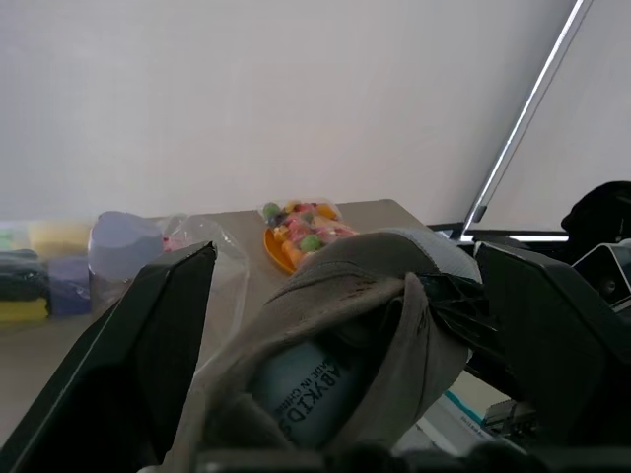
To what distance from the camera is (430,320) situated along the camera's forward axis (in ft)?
0.44

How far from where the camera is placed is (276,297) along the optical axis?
0.14m

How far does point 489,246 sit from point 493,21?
0.98 m

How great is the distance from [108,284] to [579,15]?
1.19 meters

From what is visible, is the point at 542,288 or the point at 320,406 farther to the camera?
the point at 320,406

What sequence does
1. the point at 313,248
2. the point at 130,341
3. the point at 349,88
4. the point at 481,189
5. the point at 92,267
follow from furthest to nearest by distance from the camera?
the point at 481,189
the point at 349,88
the point at 313,248
the point at 92,267
the point at 130,341

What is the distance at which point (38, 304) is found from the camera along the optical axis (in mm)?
402

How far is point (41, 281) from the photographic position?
0.39 metres

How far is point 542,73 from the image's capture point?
39.68 inches

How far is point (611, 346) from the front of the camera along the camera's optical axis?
0.06 meters

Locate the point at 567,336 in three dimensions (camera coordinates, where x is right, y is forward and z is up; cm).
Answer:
(4.6, 6.9, -1.8)

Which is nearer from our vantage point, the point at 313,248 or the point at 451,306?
the point at 451,306

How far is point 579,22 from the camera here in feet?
3.12

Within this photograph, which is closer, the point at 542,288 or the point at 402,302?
the point at 542,288

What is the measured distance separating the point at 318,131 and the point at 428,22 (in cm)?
32.5

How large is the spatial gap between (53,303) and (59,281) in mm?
30

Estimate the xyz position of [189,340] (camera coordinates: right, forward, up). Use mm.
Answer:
(-27, 83, -22)

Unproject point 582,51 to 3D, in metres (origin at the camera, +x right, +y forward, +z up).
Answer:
(0.702, 1.000, 0.490)

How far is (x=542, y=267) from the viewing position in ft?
0.26

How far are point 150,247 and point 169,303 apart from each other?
0.29 meters

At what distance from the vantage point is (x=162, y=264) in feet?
0.27

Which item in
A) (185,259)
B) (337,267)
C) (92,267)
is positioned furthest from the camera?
(92,267)

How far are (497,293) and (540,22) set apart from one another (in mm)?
1118
